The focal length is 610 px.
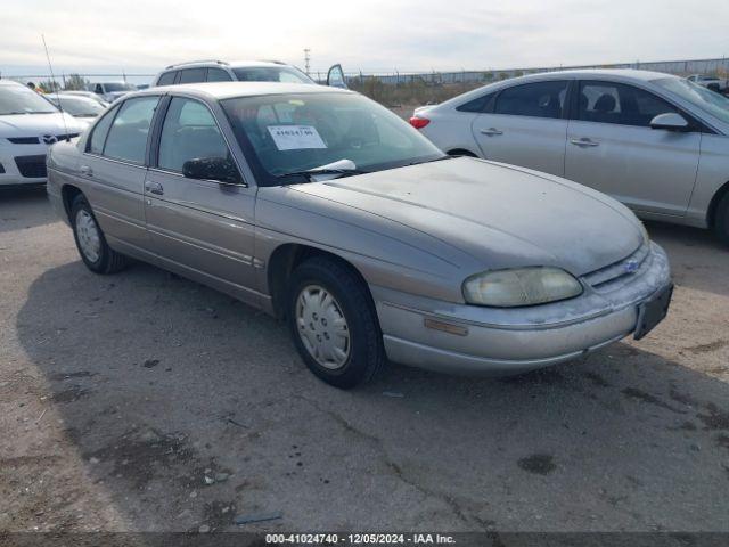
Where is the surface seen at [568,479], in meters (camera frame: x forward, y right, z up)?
(2.54, 0.85, -0.85)

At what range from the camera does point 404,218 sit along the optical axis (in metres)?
2.90

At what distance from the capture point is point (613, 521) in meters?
2.30

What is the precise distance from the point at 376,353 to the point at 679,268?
3.12 m

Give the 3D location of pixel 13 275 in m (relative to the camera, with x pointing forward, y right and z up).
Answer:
(5.49, -3.14, -0.02)

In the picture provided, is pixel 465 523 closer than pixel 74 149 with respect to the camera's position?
Yes

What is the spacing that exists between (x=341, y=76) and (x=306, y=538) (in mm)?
10791

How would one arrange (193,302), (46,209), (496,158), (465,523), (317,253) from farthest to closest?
(46,209), (496,158), (193,302), (317,253), (465,523)

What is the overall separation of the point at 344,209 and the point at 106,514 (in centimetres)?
170

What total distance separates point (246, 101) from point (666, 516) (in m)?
3.11

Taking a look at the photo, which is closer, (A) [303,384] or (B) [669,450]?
(B) [669,450]

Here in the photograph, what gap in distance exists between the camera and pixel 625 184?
221 inches

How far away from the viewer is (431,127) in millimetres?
6844

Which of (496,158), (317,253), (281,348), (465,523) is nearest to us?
(465,523)

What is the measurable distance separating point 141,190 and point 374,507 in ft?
9.36

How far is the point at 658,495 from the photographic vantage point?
2.43 meters

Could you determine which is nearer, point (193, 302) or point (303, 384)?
point (303, 384)

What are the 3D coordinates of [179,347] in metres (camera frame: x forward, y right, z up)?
(3.92, -1.18, -0.47)

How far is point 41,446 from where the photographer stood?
115 inches

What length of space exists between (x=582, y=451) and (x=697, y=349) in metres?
1.34

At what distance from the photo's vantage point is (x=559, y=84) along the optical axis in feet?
20.0

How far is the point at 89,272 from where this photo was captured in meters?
5.47

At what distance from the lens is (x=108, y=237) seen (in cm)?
493
